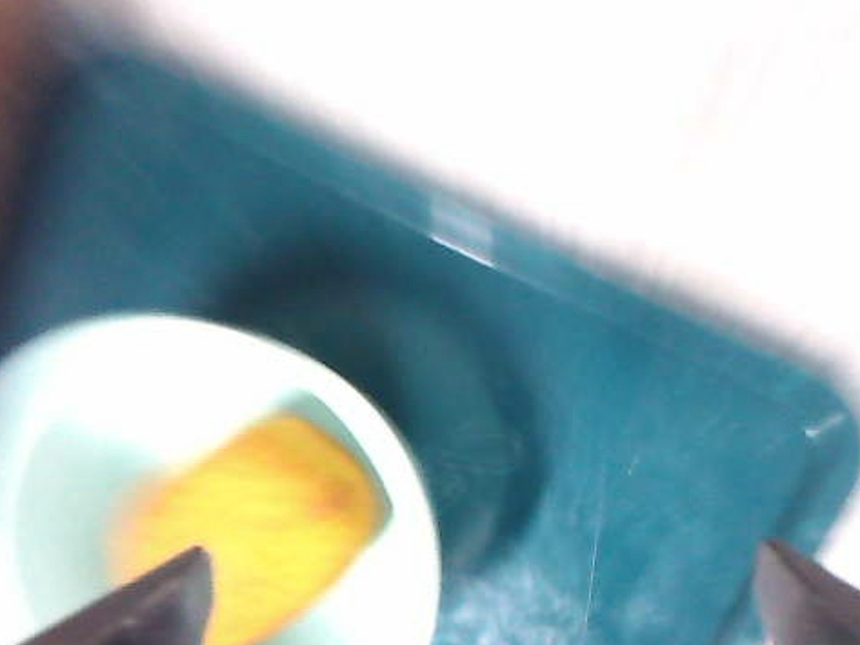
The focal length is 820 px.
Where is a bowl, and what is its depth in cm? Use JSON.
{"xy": [70, 395], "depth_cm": 21.4}
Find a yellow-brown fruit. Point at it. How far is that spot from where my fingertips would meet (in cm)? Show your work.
Where the fingertips would meet: pixel (491, 570), depth ~ 12.3 cm
Yellow-brown fruit: pixel (253, 531), depth ~ 20.7 cm
Forward = object depth - fingertip depth = 20.7 - 12.3 = 8.4 cm
Right of the fingertips ~ -5.9 cm
Down from the fingertips ~ 1.0 cm
Total distance = sqrt(forward**2 + right**2 + down**2) = sqrt(8.4**2 + (-5.9)**2 + 1.0**2) = 10.3 cm
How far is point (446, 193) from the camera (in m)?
0.23
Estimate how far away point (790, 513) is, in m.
0.23
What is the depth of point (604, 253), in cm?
22.6
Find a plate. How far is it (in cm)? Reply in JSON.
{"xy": [653, 486], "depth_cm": 23.6}
